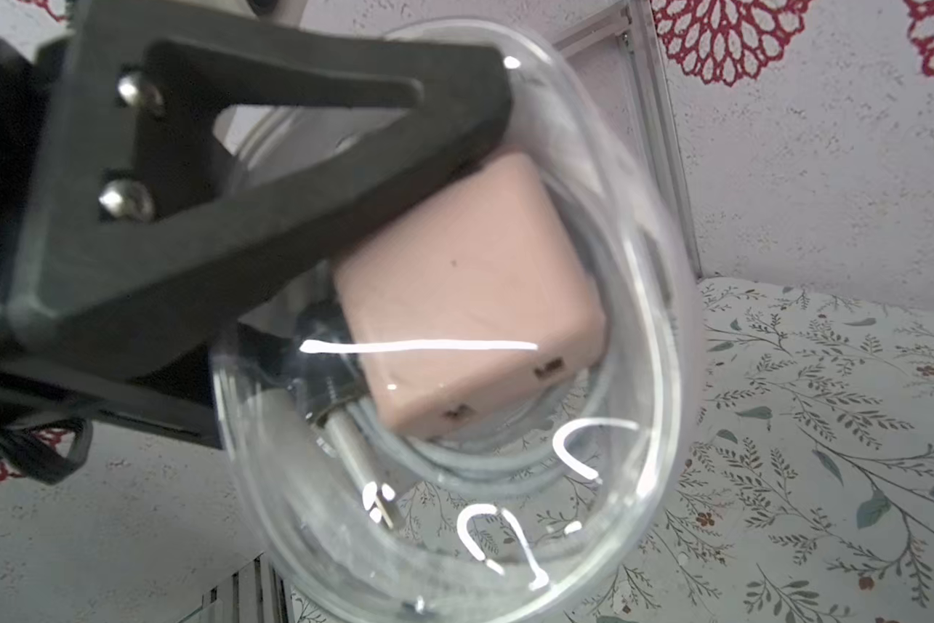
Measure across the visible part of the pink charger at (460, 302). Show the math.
True size ≈ 3.8 cm
Endpoints: (359, 353), (573, 247)
Size in pixels = √((573 - 359)² + (353 - 247)²) = 239 px
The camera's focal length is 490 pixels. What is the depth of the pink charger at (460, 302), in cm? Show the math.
Depth = focal length · true size / size in pixels = 490 · 3.8 / 239 = 7.8 cm
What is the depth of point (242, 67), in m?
0.088
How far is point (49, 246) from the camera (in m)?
0.067
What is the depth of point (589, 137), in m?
0.083
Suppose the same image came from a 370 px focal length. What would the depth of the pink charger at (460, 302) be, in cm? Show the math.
Depth = focal length · true size / size in pixels = 370 · 3.8 / 239 = 5.9 cm
